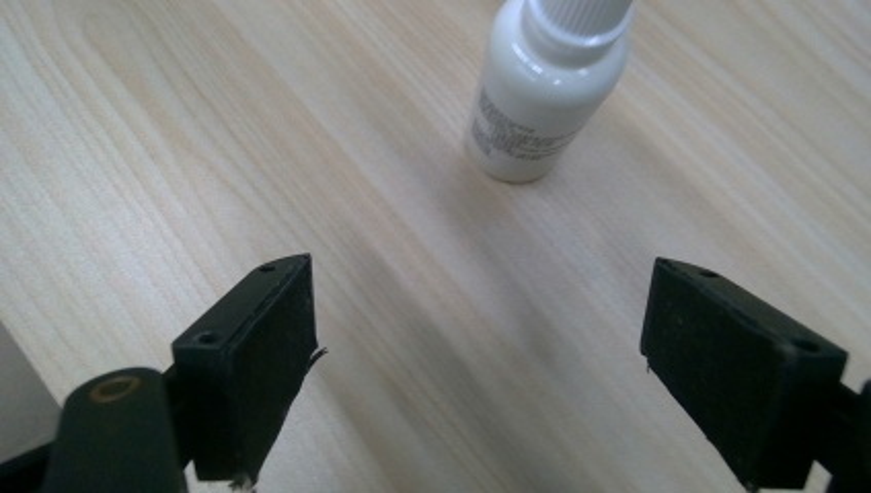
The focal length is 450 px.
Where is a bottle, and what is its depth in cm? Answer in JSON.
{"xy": [545, 83], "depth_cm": 9.3}
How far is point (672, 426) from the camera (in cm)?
13.0
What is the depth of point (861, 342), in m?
0.138
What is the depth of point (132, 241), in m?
0.132
